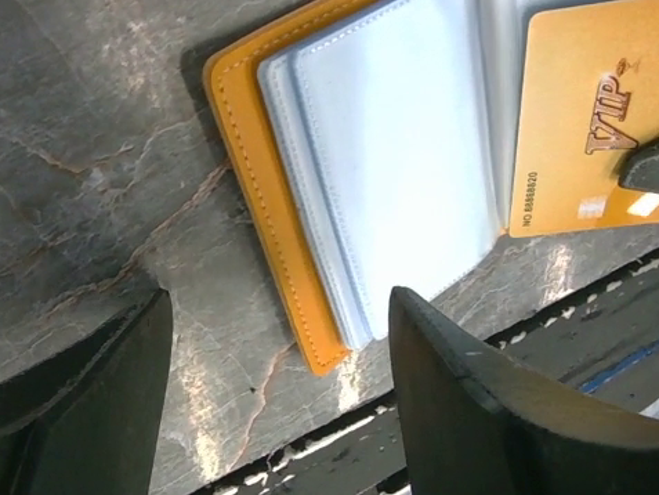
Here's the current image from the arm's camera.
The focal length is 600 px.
Input: Using depth, how far is pixel (513, 11) from pixel (71, 440)? I need it in millimetres. A rough figure will do. Tell me briefly.
Output: The distance separating pixel (513, 11) and pixel (71, 440) is roughly 145 millimetres.
Input: Could you estimate how far pixel (462, 415) is from the camera? I need it in millimetres. A rough figure will do. Use a full sentence.
Output: Seen from the camera, pixel (462, 415) lies at a depth of 90 millimetres.
Input: farther from camera: pixel (332, 445) or pixel (282, 136)? Use a full sentence.
Output: Checking pixel (332, 445) against pixel (282, 136), the farther from the camera turns out to be pixel (332, 445).
Input: Kindly provide the distance between pixel (503, 346) and pixel (332, 445). I need it in millimetres. A rough figure will do. Use a full sentence.
Output: The segment joining pixel (503, 346) and pixel (332, 445) has a length of 88 millimetres.
Input: Which is nearer to the camera, would you say: pixel (503, 346) or pixel (220, 302)? Use a full sentence.
Output: Measured from the camera, the closer of pixel (503, 346) and pixel (220, 302) is pixel (220, 302).
